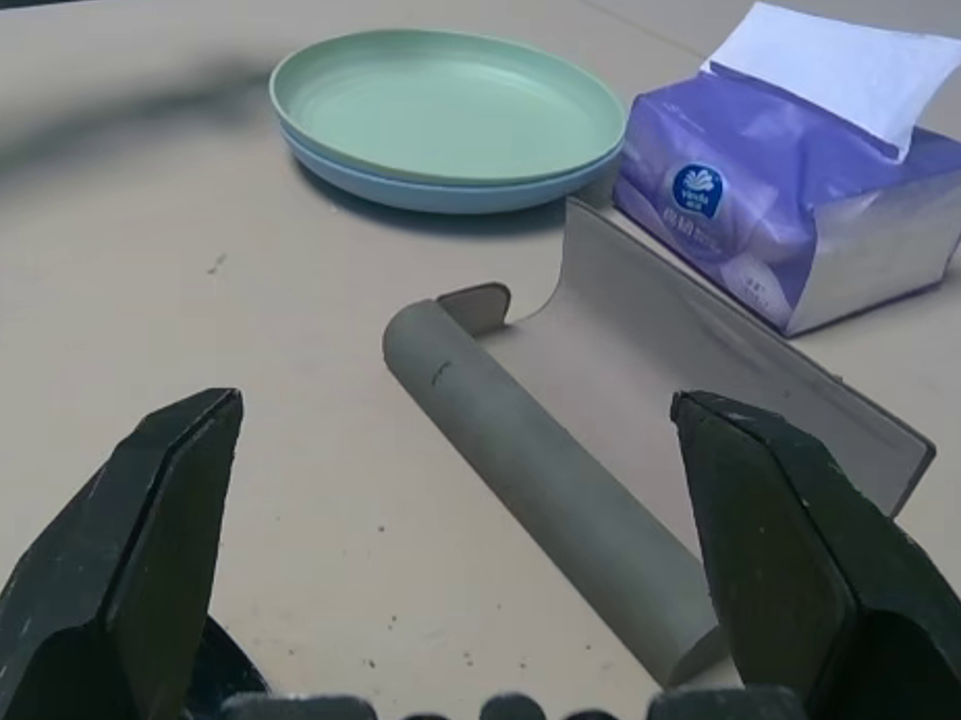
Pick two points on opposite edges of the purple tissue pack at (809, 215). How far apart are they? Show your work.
Actual size ≈ 14.6 cm
Endpoints: (624, 152), (947, 263)
Size in the image = √((947 − 624)² + (263 − 152)²) = 342 px
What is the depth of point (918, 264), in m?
0.344
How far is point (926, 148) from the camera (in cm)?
32.1
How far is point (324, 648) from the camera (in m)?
0.217
